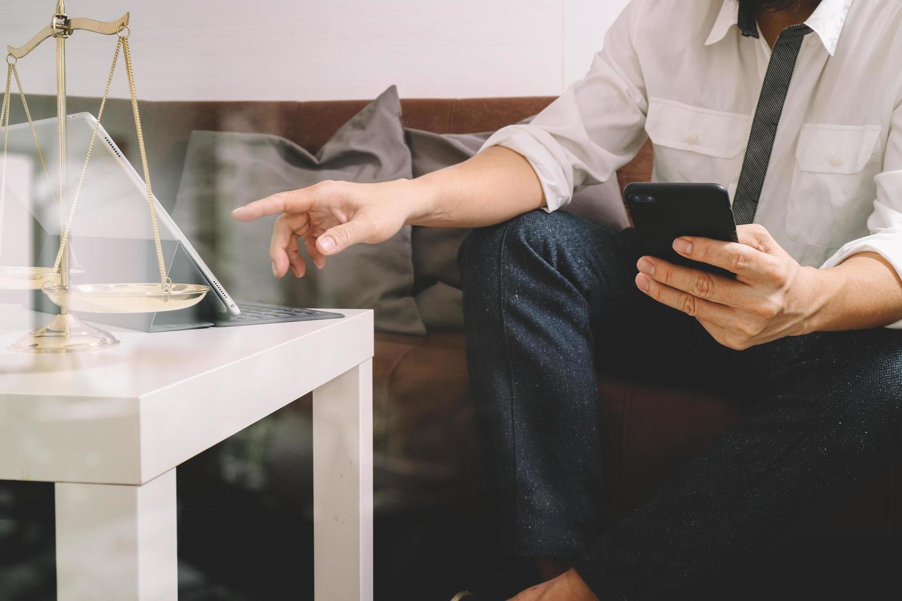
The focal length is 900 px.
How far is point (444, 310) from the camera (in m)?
0.999
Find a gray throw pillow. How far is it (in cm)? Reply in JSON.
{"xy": [294, 168], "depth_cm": 102.9}
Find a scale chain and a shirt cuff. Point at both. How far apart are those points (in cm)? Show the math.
Scale chain: at (144, 163), depth ≈ 54.7 cm
Shirt cuff: at (539, 160), depth ≈ 82.8 cm
Offset in the image plane ≈ 27.1 cm
Depth offset = 82.8 - 54.7 = 28.1 cm
Distance = √(offset in the image plane² + depth offset²) = √(27.1² + 28.1²) = 39.0 cm
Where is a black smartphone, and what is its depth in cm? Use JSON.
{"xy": [680, 218], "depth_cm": 60.2}
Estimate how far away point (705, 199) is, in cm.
58.3
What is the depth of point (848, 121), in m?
0.807
